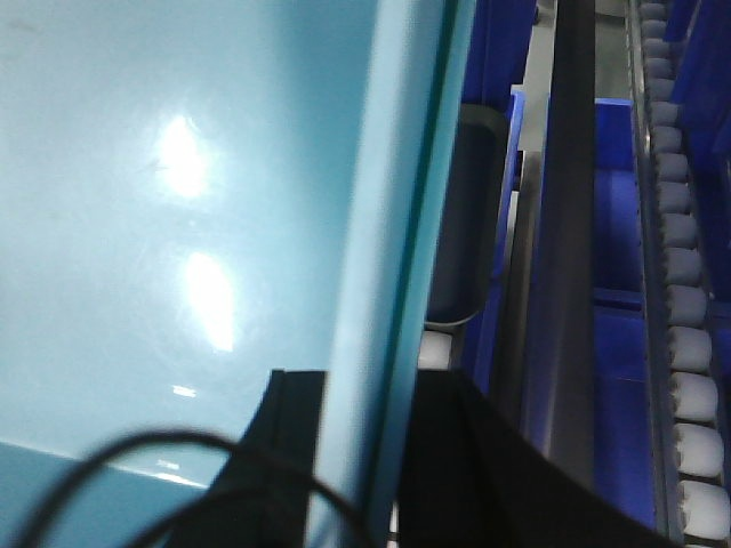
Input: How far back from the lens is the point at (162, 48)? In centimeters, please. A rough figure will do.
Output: 17 cm.
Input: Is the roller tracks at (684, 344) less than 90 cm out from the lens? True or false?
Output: True.
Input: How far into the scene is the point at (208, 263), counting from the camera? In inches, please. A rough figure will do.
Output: 7 in.
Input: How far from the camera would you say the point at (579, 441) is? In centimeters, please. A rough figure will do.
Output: 31 cm.
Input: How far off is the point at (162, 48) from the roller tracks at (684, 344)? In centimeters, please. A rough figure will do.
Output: 37 cm.
